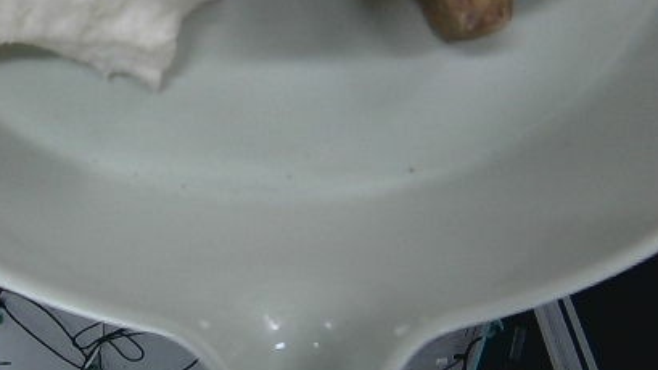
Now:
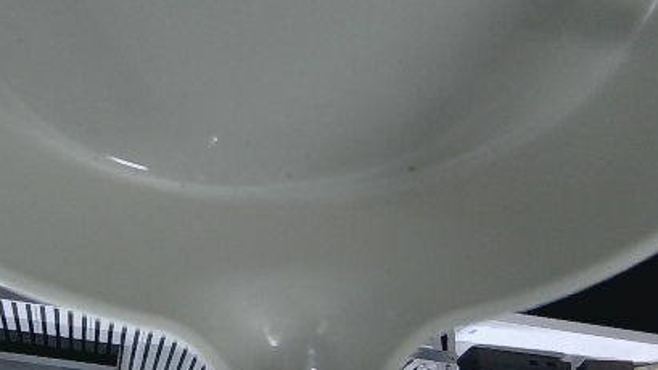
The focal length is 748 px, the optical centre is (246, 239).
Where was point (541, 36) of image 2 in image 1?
out of view
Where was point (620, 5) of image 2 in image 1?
out of view
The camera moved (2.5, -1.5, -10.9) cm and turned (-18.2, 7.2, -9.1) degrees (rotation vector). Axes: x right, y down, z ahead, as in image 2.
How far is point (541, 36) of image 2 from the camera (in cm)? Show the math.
Same point in image 1: out of view, so can't triangulate
Estimated depth ≈ 18.3 cm
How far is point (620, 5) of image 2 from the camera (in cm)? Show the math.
Same point in image 1: out of view, so can't triangulate
Estimated depth ≈ 17.7 cm
